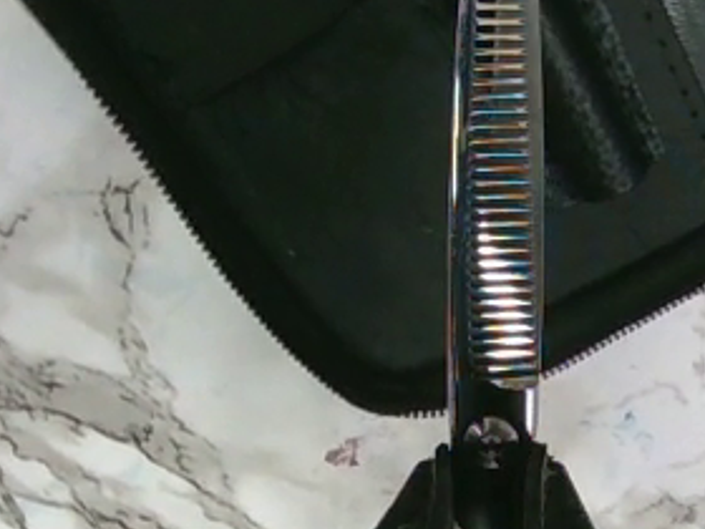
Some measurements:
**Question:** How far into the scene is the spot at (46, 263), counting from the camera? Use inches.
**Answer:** I'd say 7.9 in.

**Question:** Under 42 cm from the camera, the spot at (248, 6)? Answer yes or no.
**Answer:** yes

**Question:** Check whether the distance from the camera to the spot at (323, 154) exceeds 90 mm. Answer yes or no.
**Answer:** yes

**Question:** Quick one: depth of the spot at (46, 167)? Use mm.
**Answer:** That's 192 mm.

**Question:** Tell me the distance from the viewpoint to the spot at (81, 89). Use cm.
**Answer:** 18.6 cm, roughly.

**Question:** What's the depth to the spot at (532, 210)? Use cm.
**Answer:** It's about 13.0 cm away.

